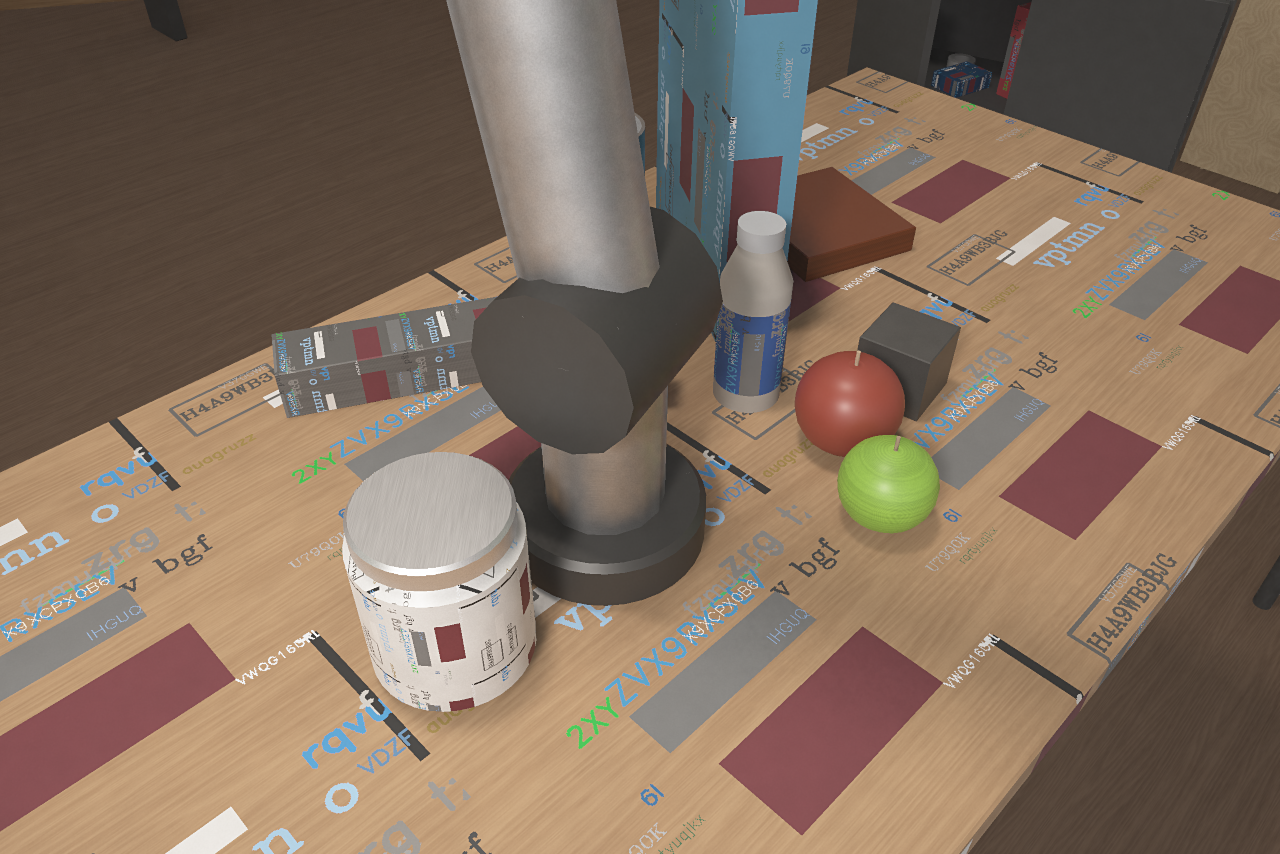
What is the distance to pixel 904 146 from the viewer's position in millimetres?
1018

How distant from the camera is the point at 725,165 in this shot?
679 mm

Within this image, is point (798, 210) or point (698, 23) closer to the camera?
point (698, 23)

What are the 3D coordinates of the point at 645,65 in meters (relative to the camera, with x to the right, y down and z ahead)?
(0.018, -1.155, 3.276)

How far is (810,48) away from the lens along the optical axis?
2.084 feet

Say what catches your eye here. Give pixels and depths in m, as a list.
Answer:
- jar (441, 579): 0.463 m
- box (376, 358): 0.694 m

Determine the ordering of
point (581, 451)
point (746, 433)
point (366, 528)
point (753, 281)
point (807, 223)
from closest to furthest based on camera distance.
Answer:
1. point (366, 528)
2. point (581, 451)
3. point (753, 281)
4. point (746, 433)
5. point (807, 223)

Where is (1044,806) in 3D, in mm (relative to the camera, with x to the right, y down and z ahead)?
(546, 512, 1385)

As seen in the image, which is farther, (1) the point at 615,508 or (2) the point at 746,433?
(2) the point at 746,433

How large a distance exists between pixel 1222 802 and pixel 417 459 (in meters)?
1.351

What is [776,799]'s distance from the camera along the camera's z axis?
495mm

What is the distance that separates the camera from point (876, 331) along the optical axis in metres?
0.697

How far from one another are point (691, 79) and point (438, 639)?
44.9cm

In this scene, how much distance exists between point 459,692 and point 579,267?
22.1cm

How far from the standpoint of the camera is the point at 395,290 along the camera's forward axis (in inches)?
32.35

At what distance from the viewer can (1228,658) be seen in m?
1.568

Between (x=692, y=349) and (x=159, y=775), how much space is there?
338 millimetres

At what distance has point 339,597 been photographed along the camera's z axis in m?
0.587
